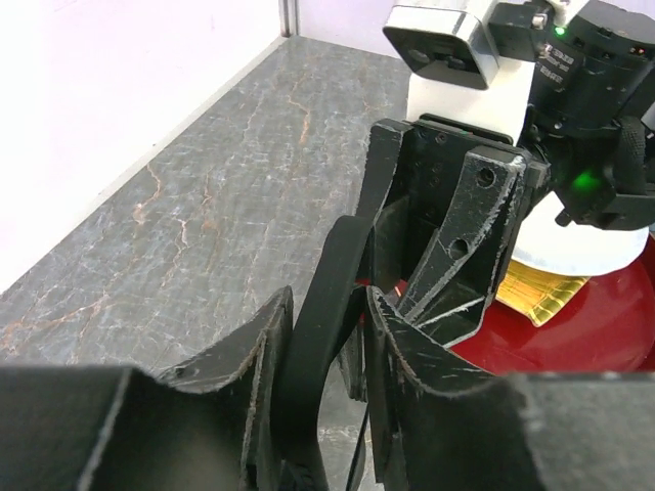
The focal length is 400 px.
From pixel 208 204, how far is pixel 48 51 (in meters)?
0.22

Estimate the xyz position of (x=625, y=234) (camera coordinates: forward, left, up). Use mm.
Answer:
(396, -292, 12)

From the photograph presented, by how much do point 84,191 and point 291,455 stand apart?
509 millimetres

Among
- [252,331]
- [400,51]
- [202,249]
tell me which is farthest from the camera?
[202,249]

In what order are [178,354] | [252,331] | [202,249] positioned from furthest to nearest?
[202,249], [178,354], [252,331]

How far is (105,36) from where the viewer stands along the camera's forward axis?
1.498ft

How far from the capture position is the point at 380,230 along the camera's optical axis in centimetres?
20.1

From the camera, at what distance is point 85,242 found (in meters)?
0.45

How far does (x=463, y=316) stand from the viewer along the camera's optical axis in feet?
0.69

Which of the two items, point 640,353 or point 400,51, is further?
point 640,353

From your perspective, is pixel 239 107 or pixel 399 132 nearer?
pixel 399 132

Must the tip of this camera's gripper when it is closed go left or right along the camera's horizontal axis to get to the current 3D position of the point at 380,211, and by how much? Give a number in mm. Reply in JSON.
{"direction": "right", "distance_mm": 25}

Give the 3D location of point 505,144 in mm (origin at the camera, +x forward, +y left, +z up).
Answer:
(176, -76, 45)

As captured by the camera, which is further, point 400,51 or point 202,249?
point 202,249

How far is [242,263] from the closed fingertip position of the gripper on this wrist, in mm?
302

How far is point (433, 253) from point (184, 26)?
0.55m

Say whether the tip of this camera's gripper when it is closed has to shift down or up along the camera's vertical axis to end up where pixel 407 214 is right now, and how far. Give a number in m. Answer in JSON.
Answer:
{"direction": "up", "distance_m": 0.036}

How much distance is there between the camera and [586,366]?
0.36m

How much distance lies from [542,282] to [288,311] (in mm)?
341

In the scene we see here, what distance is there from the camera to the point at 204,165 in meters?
0.53

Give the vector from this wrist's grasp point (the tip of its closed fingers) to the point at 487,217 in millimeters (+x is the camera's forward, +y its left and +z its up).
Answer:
(20, -67, 31)

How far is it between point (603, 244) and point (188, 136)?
52.7 centimetres

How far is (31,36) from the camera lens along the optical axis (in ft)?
1.27

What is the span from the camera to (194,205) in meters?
0.49

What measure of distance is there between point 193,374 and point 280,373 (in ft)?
0.11

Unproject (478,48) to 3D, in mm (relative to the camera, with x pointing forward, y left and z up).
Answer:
(151, -55, 76)

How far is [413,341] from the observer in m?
0.09
